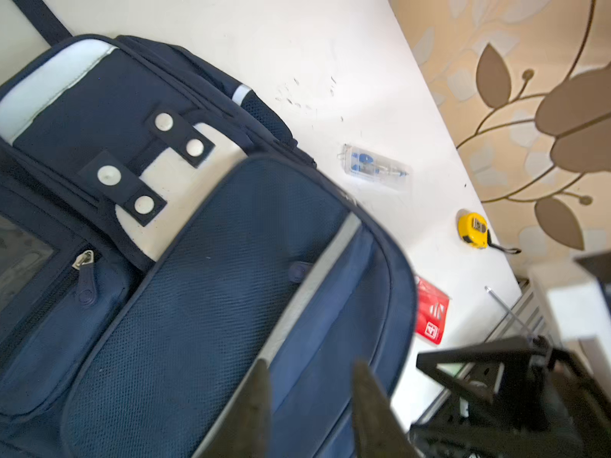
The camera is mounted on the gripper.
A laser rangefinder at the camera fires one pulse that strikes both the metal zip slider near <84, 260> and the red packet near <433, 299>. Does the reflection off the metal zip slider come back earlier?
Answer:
yes
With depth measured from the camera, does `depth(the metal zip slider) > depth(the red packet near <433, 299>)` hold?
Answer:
no
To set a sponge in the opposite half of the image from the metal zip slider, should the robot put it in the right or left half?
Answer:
right
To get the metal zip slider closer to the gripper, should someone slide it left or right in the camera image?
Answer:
right
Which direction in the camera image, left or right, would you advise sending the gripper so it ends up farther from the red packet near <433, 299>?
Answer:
left
